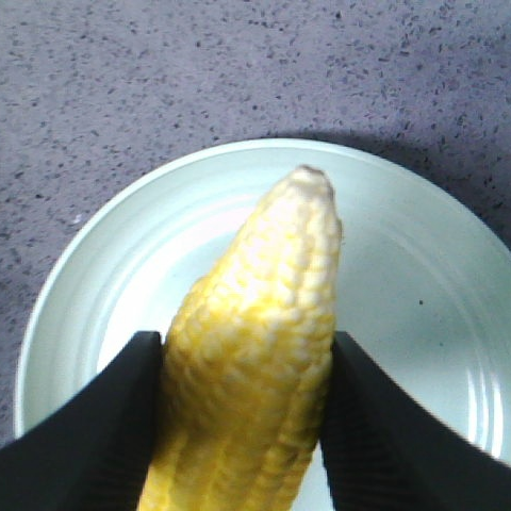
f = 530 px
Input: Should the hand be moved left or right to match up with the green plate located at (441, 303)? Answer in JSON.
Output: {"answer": "right"}
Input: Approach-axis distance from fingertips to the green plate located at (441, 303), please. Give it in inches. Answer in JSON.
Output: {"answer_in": 2.4}
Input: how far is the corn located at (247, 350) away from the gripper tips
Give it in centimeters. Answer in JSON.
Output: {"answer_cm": 2.4}
